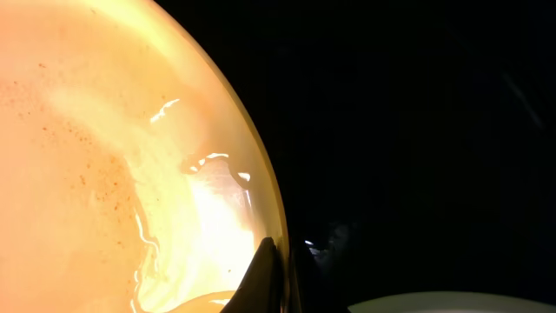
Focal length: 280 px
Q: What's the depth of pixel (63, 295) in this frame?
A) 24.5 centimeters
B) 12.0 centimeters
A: B
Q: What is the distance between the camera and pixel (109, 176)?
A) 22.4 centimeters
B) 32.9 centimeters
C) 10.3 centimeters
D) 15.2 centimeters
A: C
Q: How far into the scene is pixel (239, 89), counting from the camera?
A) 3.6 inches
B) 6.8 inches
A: A
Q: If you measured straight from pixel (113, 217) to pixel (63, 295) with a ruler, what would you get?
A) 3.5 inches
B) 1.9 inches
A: B
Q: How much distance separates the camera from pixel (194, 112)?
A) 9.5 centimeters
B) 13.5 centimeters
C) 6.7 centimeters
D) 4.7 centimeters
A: A
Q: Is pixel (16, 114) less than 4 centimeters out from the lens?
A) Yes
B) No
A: B
